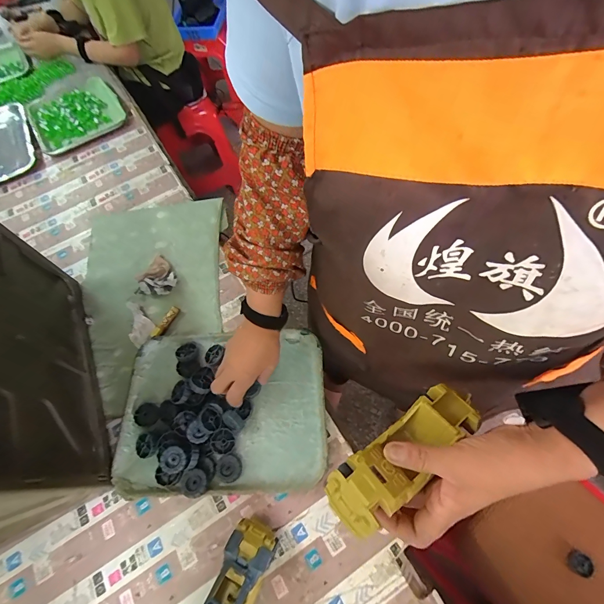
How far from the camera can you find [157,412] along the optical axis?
1.809ft

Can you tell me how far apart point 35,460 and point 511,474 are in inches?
20.45

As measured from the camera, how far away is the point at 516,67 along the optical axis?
0.146 m

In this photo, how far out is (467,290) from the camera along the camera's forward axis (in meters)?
0.248

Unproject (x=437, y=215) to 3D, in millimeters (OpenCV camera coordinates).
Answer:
(85, -54, 206)

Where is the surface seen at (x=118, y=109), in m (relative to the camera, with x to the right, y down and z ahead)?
(-0.504, -0.528, 0.897)

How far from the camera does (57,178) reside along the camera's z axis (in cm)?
80.1

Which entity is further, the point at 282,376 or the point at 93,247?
the point at 93,247

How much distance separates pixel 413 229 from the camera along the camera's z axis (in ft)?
0.713

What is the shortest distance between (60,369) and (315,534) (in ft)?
1.520

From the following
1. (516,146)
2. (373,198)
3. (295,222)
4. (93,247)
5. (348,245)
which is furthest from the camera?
(93,247)

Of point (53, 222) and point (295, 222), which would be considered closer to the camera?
point (295, 222)

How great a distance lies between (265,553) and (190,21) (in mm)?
1971

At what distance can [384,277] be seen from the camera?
26.8 cm

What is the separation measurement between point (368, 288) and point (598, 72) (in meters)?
0.194

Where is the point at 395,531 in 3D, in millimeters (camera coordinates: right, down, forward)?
(85, 209, 298)

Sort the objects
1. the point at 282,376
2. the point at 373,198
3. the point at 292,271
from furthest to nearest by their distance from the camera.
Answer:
the point at 282,376 > the point at 292,271 > the point at 373,198

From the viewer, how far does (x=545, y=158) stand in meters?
0.161

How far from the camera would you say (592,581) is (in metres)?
0.615

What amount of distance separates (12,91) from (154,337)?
0.857 metres

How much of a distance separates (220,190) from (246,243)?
48.84 inches

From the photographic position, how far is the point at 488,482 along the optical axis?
259 mm

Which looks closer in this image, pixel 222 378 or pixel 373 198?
pixel 373 198
